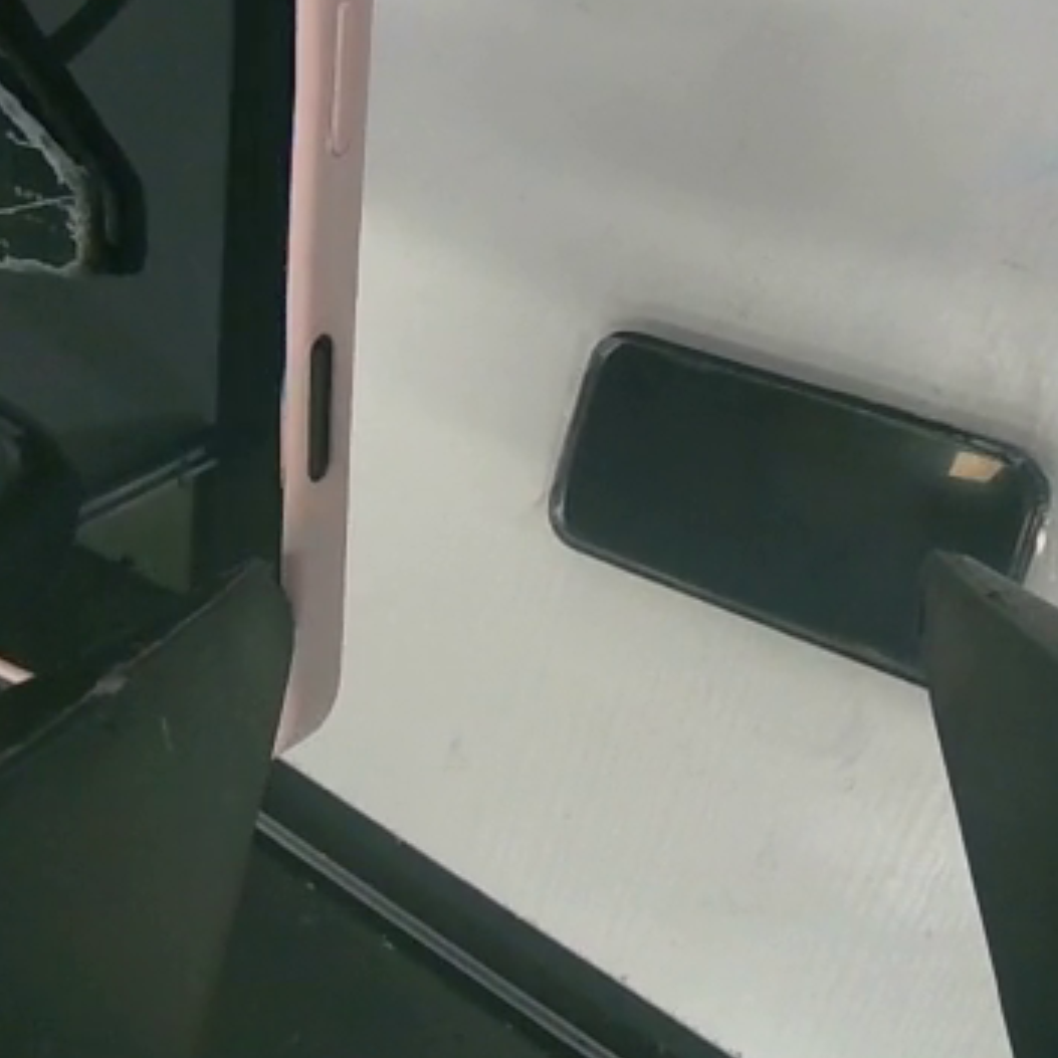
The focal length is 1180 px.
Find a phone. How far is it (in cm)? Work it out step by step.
Location: (788, 501)
Edges: (761, 623), (833, 393)
Span in the image = sqrt((833 - 761)^2 + (623 - 393)^2) = 241 px
True span: about 7.5 cm
Depth = focal length * true span / span in the image = 1180 * 7.5 / 241 = 36.7 cm
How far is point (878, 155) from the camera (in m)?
0.361
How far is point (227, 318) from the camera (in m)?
0.152
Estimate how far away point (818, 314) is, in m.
0.370
